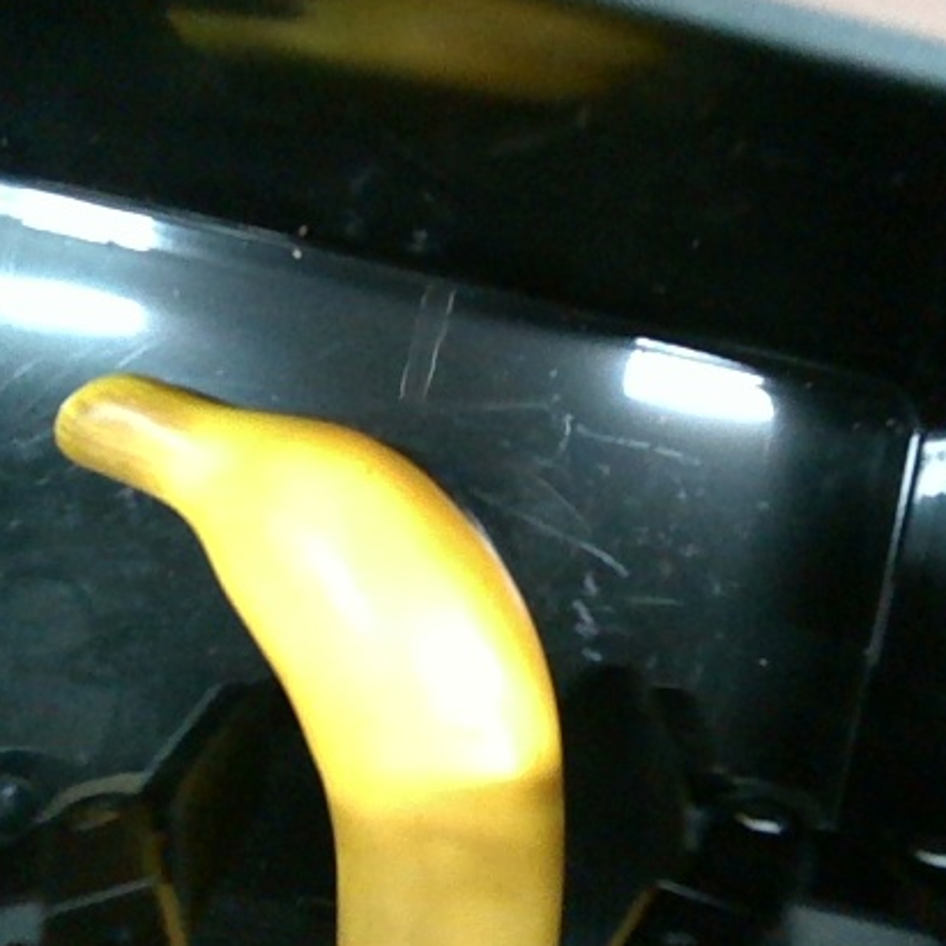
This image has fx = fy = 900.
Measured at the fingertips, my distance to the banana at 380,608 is 7cm.
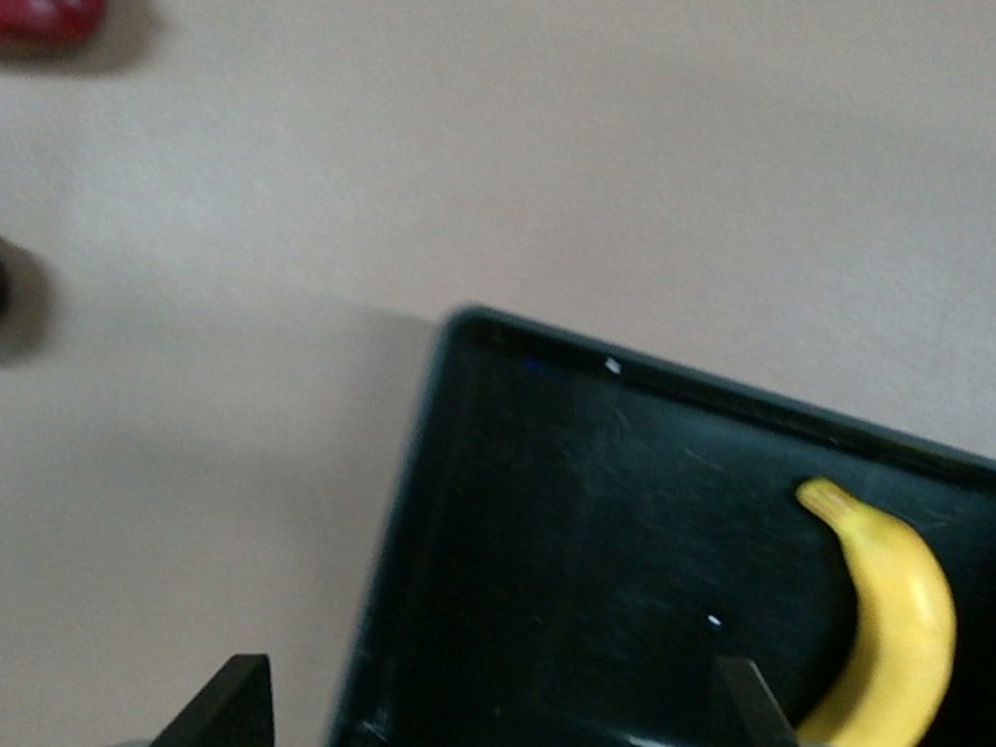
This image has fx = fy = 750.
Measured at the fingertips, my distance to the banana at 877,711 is 25cm.
